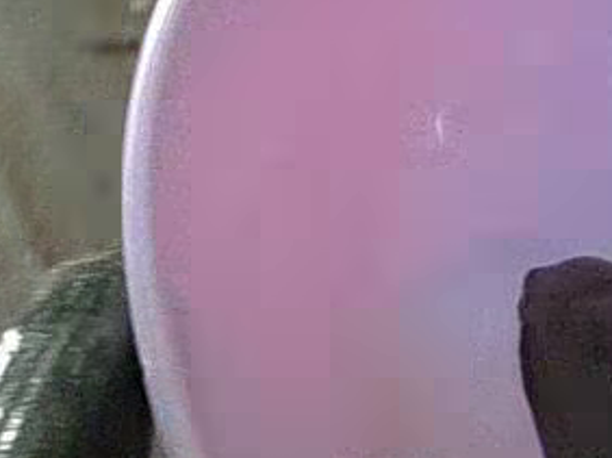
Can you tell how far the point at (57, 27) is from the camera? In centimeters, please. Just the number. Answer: 19.1
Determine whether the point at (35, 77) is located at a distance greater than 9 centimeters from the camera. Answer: yep
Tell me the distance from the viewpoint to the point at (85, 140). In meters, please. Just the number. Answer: 0.169
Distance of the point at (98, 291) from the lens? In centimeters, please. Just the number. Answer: 7.9
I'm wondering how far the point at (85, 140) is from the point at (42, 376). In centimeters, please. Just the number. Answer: 10.5
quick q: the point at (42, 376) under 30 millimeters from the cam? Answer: nope
